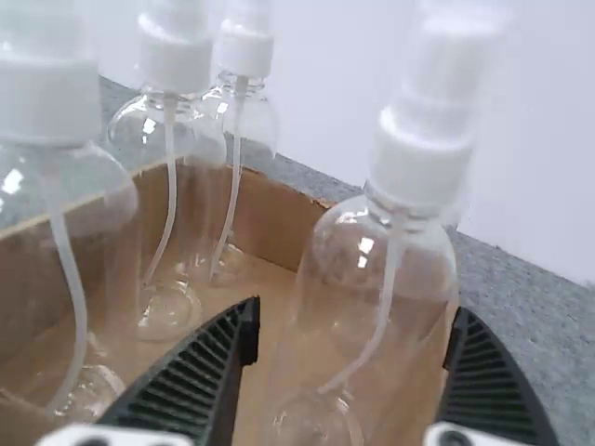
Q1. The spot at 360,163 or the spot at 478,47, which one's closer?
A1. The spot at 478,47.

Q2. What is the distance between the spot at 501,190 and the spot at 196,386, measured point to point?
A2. 0.306 meters.

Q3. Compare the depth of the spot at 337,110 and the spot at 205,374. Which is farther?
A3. The spot at 337,110.

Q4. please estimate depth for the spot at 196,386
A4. 0.090 meters.

